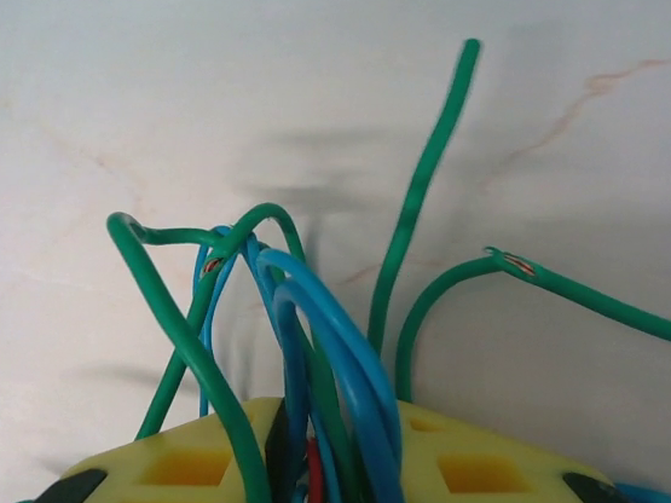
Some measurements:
camera-to-point x=608, y=402 distance: 0.08 m
foreground pick, point x=115, y=404 vs point x=643, y=284: point x=643, y=284
point x=643, y=284 / point x=608, y=402 distance: 0.02 m
larger camera distance point x=24, y=325 or point x=516, y=107: point x=24, y=325
3D dist point x=371, y=172 to point x=521, y=233: 0.03 m
depth reading for point x=371, y=172: 0.10 m
